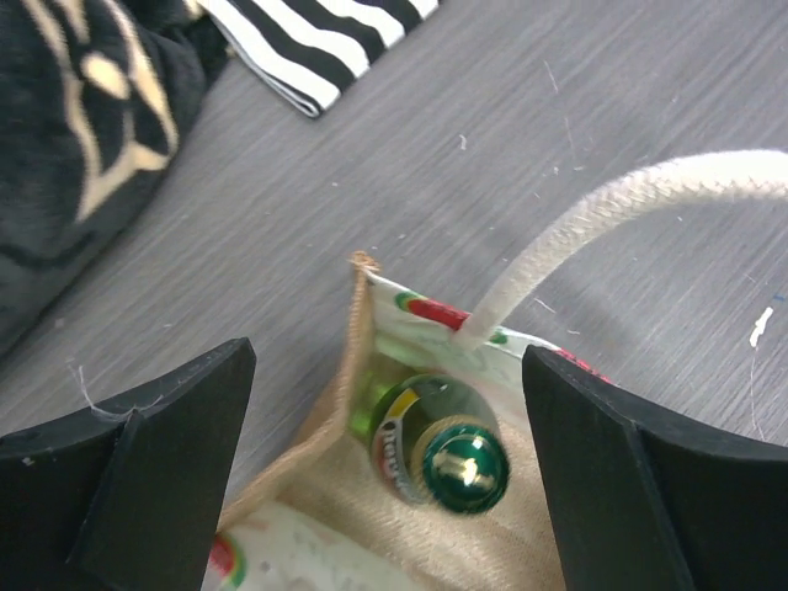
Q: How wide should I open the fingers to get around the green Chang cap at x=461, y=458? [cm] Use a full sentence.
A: The green Chang cap at x=461, y=458 is approximately 2.7 centimeters in width.
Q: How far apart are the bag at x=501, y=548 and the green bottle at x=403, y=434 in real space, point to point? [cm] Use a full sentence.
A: The distance separating the bag at x=501, y=548 and the green bottle at x=403, y=434 is roughly 16.0 centimeters.
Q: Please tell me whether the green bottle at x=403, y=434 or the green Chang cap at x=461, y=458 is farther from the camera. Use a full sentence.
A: Comparing the green Chang cap at x=461, y=458 and the green bottle at x=403, y=434, the more distant object is the green bottle.
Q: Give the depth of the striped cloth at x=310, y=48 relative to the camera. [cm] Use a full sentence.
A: Relative to the camera, the striped cloth at x=310, y=48 sits at a depth of 36.4 centimeters.
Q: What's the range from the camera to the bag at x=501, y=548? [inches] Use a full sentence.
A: The camera sees the bag at x=501, y=548 at a depth of 11.6 inches.
